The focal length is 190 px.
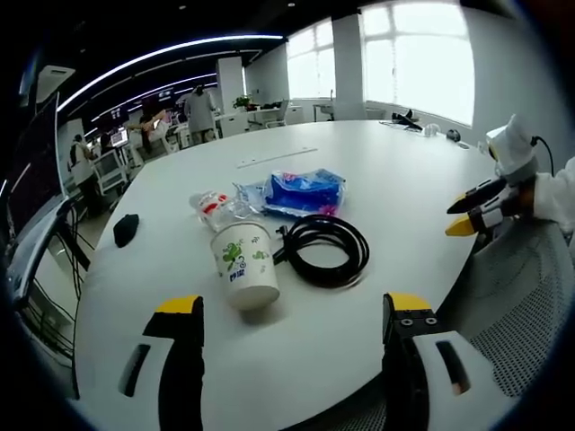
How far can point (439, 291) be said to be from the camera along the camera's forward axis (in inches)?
6.79

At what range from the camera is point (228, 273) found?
169 millimetres

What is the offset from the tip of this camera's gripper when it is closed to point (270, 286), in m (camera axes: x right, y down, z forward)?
(-0.018, 0.018, 0.042)

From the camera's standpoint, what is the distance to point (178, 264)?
24.1cm

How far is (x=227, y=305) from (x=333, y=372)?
0.445 ft

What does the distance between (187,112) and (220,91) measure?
3.342 meters

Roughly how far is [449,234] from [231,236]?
293 millimetres

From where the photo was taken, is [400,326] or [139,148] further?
[139,148]

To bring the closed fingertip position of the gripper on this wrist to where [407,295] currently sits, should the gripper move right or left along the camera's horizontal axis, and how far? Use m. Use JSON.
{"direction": "right", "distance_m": 0.073}

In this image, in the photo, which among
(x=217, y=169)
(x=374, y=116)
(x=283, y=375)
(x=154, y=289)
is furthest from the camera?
(x=374, y=116)

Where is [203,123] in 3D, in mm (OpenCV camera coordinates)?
(-1303, -1309, 2309)

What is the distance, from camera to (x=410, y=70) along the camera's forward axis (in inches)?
62.40

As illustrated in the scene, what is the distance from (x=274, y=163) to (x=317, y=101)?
3677 millimetres

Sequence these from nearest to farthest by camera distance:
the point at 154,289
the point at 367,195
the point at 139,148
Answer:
the point at 154,289 → the point at 367,195 → the point at 139,148

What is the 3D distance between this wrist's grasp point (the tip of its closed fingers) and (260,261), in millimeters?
62

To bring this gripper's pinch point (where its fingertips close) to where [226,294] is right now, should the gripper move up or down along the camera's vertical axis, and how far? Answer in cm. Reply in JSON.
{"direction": "down", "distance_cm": 2.8}

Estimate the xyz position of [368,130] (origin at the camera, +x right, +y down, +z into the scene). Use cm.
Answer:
(44.9, -49.2, 98.6)

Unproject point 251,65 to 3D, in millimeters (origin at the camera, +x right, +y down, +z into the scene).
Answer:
(-1536, -5417, 5225)

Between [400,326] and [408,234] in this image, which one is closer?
[400,326]

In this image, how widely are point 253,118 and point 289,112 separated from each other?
68.5 cm

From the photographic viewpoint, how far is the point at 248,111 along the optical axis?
2.960m

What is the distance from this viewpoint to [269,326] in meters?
0.170

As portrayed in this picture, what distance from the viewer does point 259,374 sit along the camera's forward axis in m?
0.125

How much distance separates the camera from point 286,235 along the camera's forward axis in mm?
258

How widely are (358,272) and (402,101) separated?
276.9 centimetres

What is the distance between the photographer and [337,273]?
20.7 centimetres

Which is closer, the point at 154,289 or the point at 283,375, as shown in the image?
the point at 283,375
